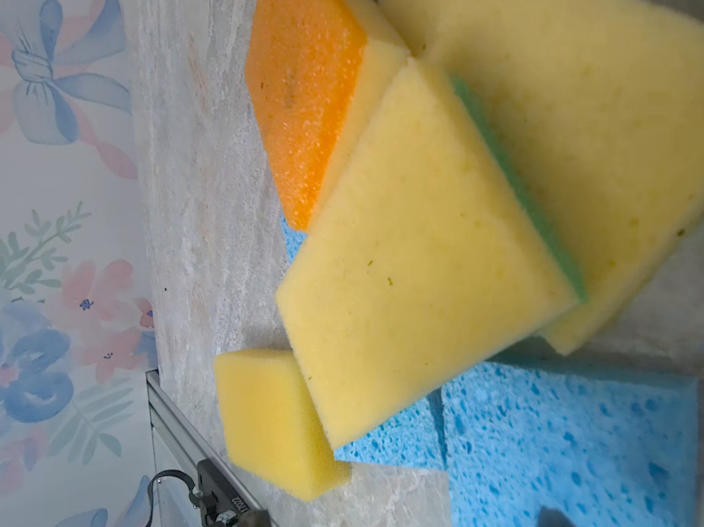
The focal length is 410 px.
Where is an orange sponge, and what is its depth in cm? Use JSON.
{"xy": [326, 56], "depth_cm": 12.7}
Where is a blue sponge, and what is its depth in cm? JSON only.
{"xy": [582, 442], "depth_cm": 11.4}
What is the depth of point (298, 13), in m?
0.14
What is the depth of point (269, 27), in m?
0.16
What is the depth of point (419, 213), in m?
0.11
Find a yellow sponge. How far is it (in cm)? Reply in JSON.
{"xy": [277, 445], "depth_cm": 22.5}
